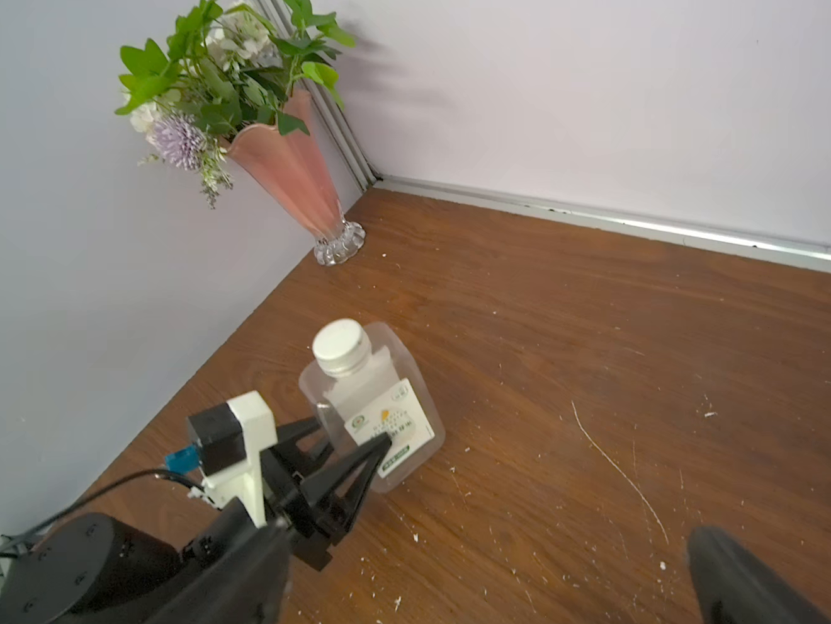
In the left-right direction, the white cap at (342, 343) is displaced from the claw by 105 mm left.
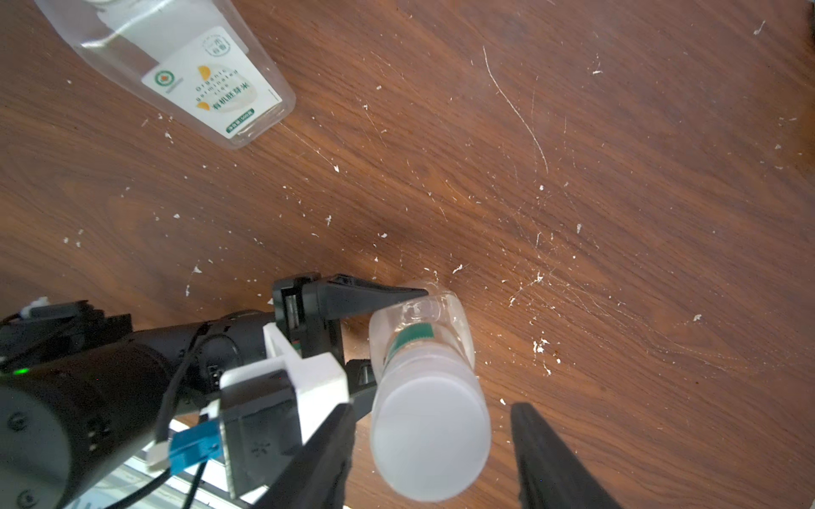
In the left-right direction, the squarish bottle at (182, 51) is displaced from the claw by 150 mm left.
